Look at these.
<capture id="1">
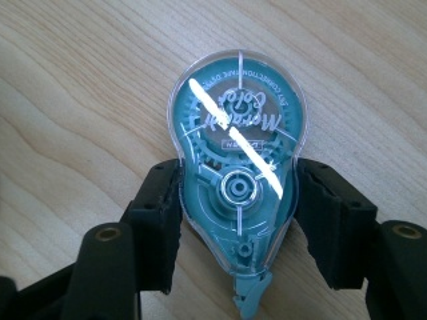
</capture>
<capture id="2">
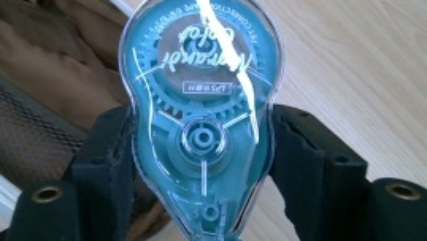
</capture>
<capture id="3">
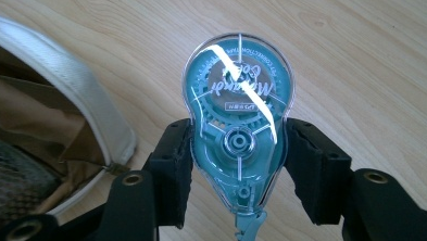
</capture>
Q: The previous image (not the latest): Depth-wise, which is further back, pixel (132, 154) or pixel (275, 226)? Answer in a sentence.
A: I'd go with pixel (275, 226).
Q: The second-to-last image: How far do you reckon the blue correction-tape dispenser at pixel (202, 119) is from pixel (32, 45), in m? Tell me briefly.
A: Straight line: 0.226 meters.
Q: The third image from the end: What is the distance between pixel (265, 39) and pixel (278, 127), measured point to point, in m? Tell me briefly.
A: roughly 0.060 meters
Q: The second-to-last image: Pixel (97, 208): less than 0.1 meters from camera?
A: yep
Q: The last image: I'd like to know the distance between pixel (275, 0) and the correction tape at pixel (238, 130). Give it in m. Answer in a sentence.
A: The distance is about 0.223 meters.
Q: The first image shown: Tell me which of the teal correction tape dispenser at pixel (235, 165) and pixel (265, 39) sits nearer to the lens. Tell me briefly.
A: Looks like the teal correction tape dispenser at pixel (235, 165).
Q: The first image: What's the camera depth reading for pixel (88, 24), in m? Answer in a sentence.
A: I'd say 0.134 meters.
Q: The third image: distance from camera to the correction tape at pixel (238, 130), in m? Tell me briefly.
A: Roughly 0.083 meters.
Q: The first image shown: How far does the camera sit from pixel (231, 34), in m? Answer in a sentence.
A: That's 0.131 meters.
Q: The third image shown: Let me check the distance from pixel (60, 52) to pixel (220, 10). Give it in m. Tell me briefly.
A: Around 0.176 meters.
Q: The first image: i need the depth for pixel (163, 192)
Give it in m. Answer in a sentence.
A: It's 0.075 meters away.
